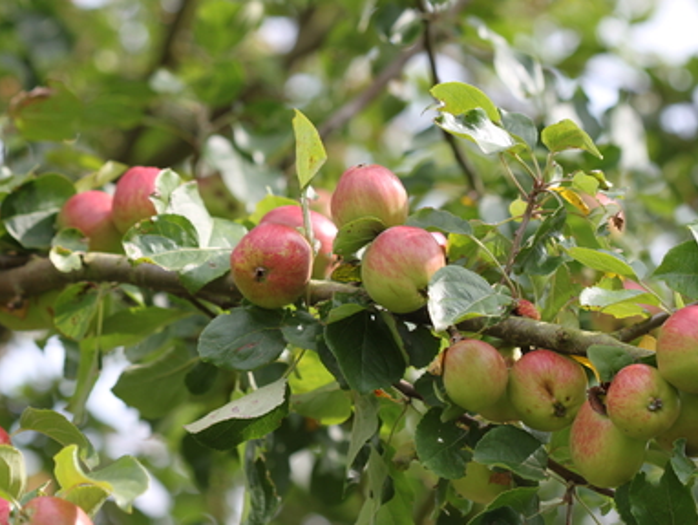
### depth check: the green leaf @ (243, 417) vs point (2, 293), which is farther
Answer in a sentence.
My answer is point (2, 293).

### Estimate depth: point (189, 242). Tell me briefly.
Estimated at 966 millimeters.

### What's the distance from my viewpoint to point (33, 284)? Tell me briefly.
About 1077 millimeters.

### distance camera point (684, 357)
Tell me briefly.
785 millimeters, roughly.

### Any idea how far point (2, 293) is from the green leaf @ (243, 417)? Tell me briefly.
Around 331 millimeters.

### Please estimate how far point (189, 242) lies from point (684, 357). Tell me briefly.
Somewhere around 378 millimeters.

